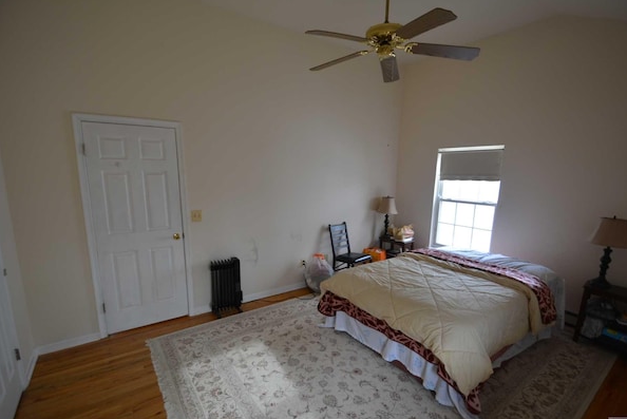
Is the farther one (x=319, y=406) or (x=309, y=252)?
(x=309, y=252)

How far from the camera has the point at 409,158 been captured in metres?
4.48

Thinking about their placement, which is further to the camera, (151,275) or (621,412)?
(151,275)

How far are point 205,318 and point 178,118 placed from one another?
2145mm

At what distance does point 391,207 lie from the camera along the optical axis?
4301 mm

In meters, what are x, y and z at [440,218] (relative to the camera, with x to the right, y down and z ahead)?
(1.94, 0.15, 4.18)

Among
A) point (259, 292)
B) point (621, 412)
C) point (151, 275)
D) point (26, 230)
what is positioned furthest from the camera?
point (259, 292)

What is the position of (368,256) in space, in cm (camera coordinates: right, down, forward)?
(81, 69, 399)

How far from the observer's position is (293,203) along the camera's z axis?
370cm

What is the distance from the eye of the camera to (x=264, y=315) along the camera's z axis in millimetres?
3136

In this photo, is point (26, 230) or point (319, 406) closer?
point (319, 406)

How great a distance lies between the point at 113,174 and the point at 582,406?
4.14m

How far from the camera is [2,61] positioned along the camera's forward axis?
2.18 metres

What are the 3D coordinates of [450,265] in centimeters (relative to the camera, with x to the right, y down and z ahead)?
(141, 58, 281)

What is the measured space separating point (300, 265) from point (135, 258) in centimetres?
195

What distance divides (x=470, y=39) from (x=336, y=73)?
1701 millimetres

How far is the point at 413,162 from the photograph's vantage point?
4.42 metres

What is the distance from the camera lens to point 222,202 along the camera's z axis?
3.18 m

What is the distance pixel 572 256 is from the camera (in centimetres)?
289

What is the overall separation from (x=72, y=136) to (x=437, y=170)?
425 centimetres

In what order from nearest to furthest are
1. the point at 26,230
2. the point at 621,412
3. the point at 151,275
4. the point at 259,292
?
the point at 621,412
the point at 26,230
the point at 151,275
the point at 259,292

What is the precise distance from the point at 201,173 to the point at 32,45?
155cm

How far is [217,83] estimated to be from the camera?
3.02 m
